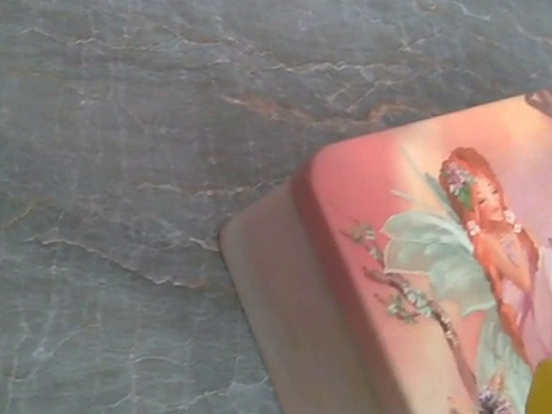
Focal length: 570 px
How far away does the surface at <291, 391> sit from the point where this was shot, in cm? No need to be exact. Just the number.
24

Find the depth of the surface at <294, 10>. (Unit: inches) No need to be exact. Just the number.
13

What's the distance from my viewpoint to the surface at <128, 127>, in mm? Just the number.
258

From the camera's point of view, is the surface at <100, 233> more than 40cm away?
nope

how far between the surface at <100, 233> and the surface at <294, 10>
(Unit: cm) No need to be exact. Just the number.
18

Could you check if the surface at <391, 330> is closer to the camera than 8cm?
nope

